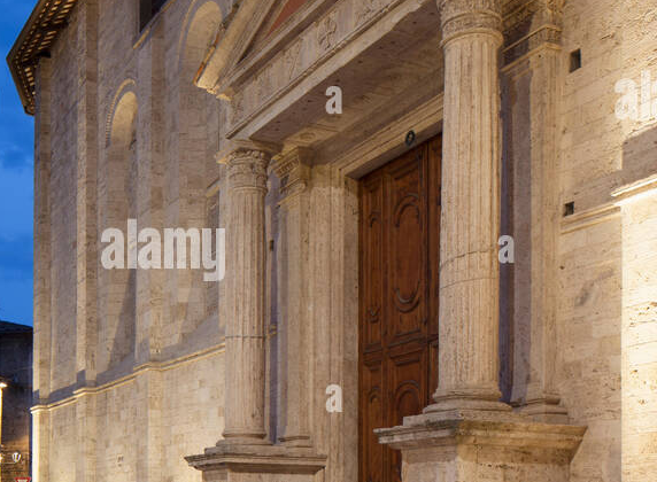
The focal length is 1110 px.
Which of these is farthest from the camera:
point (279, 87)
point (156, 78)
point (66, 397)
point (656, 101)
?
point (66, 397)

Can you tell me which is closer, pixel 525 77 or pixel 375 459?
pixel 525 77

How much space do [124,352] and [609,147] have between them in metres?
15.3

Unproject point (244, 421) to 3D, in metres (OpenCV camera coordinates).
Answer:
(-1.07, 2.30, 14.07)

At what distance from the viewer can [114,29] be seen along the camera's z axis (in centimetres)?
2489

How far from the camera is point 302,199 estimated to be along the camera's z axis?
14987 millimetres

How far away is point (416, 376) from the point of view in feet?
43.3

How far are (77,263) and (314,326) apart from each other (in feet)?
39.8

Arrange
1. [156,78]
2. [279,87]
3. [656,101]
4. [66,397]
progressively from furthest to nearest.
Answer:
[66,397] > [156,78] > [279,87] > [656,101]

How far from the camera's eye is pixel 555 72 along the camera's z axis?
11.0 m

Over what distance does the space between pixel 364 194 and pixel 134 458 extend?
27.7 ft

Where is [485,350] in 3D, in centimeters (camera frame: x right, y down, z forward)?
(136, 97, 1005)

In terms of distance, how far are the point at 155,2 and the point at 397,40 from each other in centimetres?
1152

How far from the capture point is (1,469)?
54.6 meters

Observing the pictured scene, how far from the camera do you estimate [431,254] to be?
13212mm

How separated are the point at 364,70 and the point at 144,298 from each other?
957 cm

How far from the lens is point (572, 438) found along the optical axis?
33.4 feet

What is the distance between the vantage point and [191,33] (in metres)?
20.4

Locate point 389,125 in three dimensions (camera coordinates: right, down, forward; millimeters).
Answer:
(710, -1377, 13706)

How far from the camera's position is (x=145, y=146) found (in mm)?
21506

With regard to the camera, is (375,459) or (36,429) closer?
(375,459)

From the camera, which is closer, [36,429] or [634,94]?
[634,94]

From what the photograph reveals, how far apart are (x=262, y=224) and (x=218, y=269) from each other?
4168 mm
